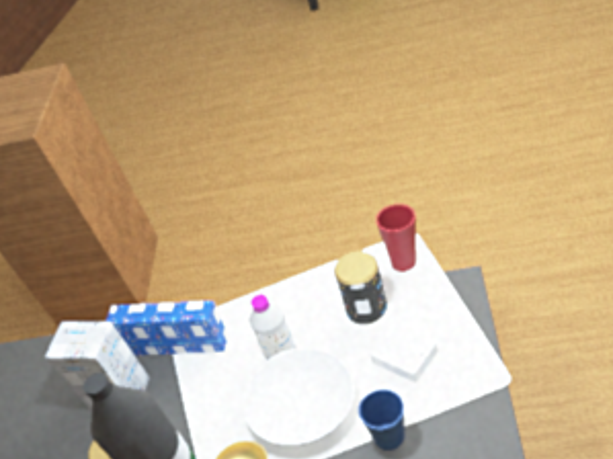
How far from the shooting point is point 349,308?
1.171m

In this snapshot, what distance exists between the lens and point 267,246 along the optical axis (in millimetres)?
2520

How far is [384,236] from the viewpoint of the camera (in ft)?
3.953

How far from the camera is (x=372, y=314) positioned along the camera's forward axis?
1173 millimetres

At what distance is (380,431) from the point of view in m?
0.956

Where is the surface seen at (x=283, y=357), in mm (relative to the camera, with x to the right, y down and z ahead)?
(-37, 207, 1132)

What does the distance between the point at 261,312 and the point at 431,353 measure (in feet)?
0.900

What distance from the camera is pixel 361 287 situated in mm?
1127

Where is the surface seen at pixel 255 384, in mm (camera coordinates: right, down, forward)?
(-82, 246, 1110)

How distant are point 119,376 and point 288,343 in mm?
276

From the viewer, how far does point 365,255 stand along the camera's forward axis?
45.57 inches

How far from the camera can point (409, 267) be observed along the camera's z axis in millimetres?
1253

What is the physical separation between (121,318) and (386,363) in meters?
0.457

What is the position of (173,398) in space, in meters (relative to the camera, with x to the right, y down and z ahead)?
(-0.225, 0.285, 1.176)

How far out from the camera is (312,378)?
3.697 feet
